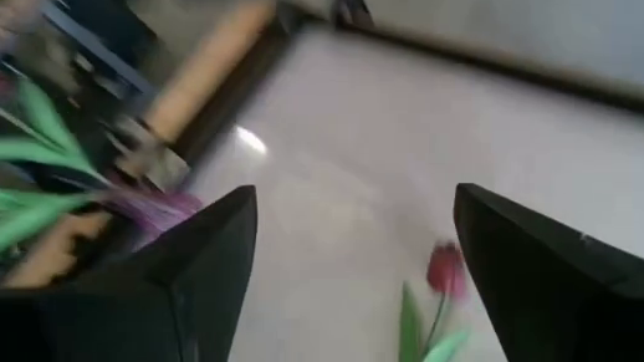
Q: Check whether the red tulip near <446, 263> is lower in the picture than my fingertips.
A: yes
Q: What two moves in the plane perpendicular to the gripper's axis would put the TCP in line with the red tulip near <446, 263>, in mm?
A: 106 millimeters to the right, then 175 millimeters down
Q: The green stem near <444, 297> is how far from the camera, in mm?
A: 358 millimeters
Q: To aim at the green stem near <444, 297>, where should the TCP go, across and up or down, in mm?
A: 105 millimeters to the right, then 207 millimeters down
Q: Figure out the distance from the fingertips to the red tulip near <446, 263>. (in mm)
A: 284 millimeters
